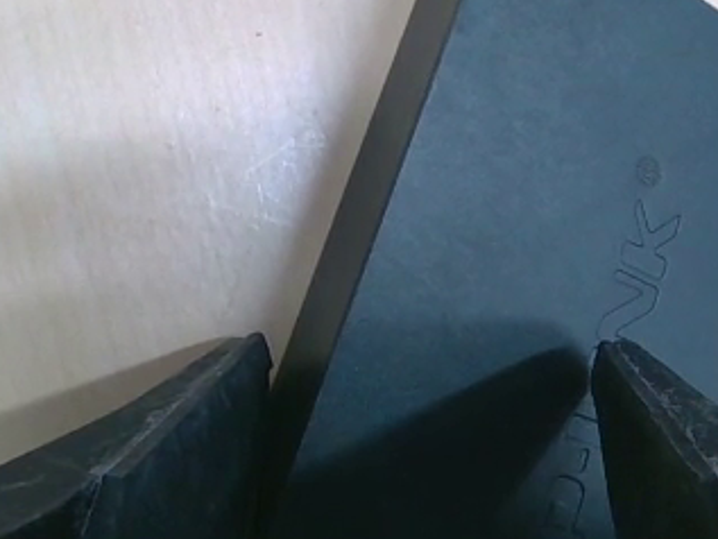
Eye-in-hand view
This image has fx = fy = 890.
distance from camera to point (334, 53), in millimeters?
It's about 157 mm away.
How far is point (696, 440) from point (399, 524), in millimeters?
Straight line: 53 mm.
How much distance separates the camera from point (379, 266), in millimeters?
The camera is 132 mm from point (379, 266).
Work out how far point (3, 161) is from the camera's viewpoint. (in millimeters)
Roughly 140 mm from the viewpoint.
